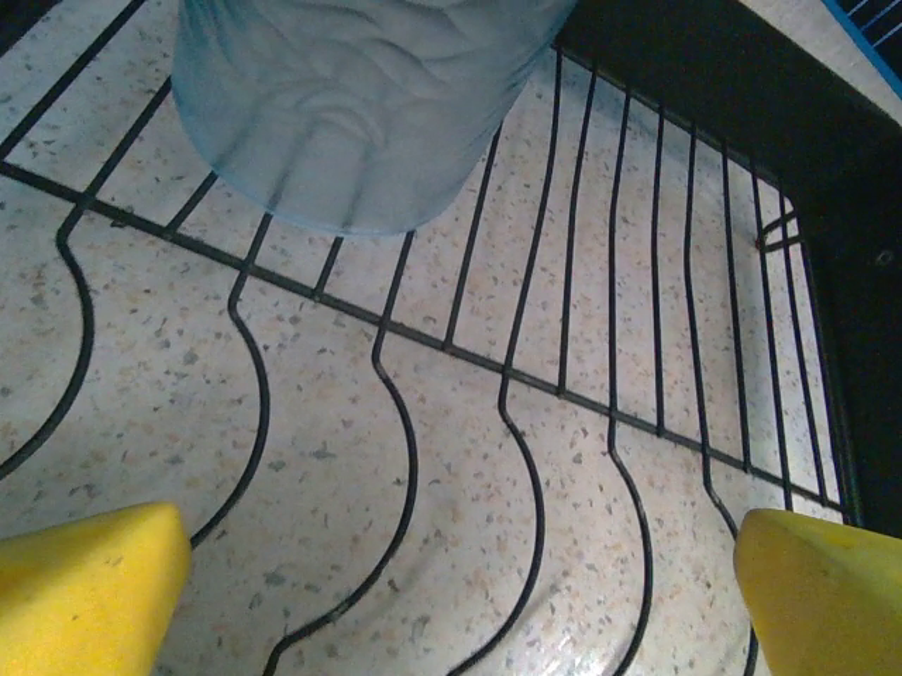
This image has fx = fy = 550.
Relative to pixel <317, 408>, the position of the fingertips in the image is lower.
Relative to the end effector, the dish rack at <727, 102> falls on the right.
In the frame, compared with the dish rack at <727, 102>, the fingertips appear lower.
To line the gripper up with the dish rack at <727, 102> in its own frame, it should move 12.9 centimetres to the right and 5.5 centimetres up.
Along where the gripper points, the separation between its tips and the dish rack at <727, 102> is 22.2 centimetres.
